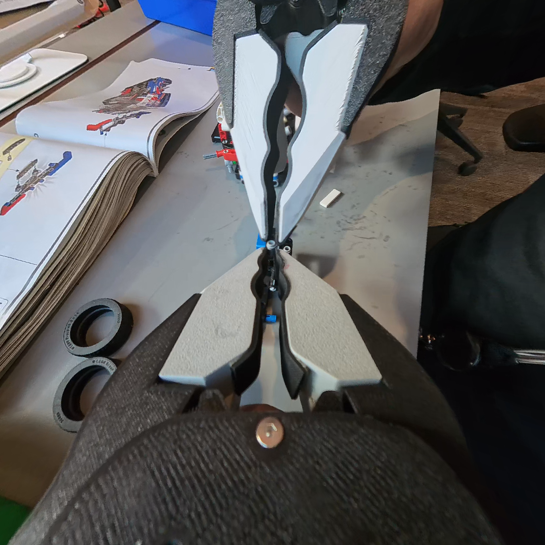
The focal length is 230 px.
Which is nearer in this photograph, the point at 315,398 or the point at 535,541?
the point at 315,398

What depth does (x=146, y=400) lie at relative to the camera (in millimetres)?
59

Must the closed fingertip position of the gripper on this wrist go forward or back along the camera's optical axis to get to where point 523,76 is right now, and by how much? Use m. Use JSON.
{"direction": "forward", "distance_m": 0.054}

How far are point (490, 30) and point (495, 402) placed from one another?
0.26 metres

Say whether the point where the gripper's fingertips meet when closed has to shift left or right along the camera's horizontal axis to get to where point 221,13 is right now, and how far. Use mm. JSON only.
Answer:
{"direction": "left", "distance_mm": 25}

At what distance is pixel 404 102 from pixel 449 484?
15.59 inches

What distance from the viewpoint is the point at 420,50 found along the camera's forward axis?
15.9 centimetres

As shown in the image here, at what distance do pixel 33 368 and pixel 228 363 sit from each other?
7.63 inches

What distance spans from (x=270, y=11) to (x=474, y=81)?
20.8cm

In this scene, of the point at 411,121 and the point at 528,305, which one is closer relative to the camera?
the point at 528,305

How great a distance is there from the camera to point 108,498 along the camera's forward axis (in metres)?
0.04

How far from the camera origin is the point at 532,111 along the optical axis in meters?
0.30

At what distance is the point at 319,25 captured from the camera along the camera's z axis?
11.4 cm

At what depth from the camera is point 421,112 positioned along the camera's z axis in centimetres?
28.8

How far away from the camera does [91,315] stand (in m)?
0.18

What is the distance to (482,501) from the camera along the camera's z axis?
46 millimetres

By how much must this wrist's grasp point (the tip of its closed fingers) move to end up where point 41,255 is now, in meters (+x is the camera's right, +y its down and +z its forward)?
(-0.179, 0.002, 0.025)

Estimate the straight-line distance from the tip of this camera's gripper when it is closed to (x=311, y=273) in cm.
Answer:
5.1

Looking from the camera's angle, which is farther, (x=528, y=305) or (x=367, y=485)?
(x=528, y=305)

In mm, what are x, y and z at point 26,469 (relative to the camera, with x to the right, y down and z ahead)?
(-149, 119, 138)

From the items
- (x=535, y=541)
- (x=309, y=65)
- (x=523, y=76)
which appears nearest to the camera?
(x=309, y=65)

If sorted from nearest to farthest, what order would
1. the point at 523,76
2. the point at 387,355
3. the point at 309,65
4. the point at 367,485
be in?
the point at 367,485, the point at 387,355, the point at 309,65, the point at 523,76

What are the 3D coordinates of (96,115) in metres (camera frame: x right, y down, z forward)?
(-0.205, -0.183, 0.267)

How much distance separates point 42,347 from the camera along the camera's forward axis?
0.570 ft

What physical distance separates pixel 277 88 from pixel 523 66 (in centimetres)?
24.1

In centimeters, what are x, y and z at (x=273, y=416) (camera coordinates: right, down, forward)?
(0.0, 3.3, 5.2)

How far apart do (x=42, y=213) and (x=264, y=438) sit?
0.26 metres
